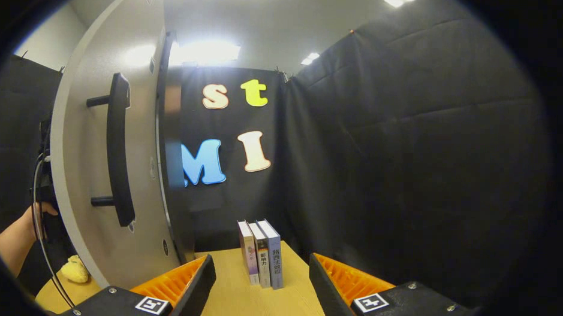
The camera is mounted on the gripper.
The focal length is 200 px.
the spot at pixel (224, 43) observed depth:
87 inches.
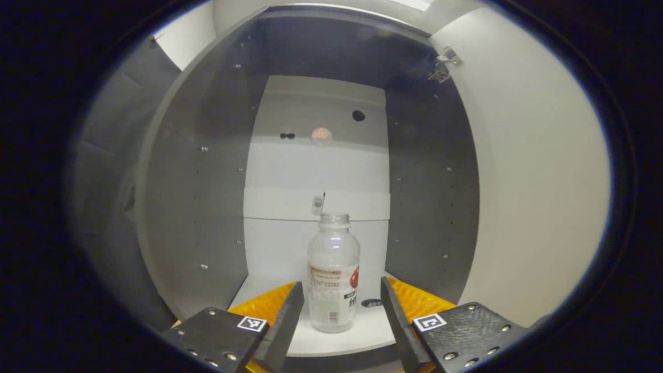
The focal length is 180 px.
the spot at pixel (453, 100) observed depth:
9 inches.
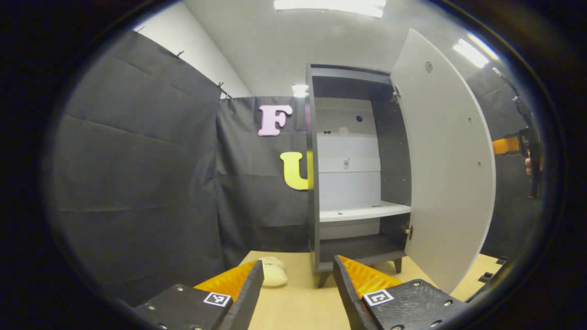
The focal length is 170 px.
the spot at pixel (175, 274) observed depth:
21 inches.
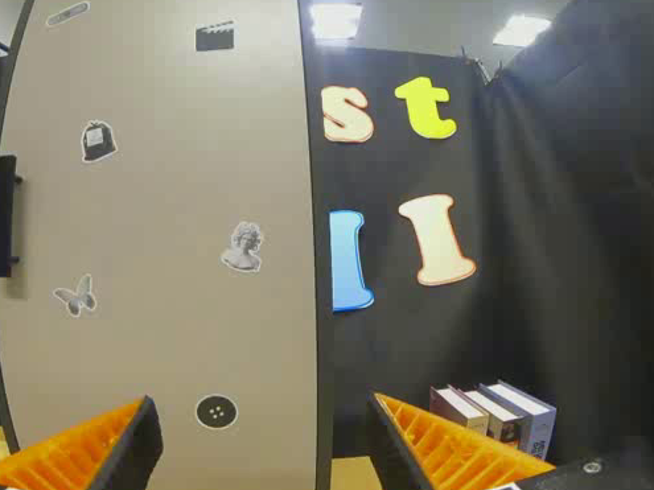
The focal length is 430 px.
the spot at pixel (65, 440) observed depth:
4 inches.
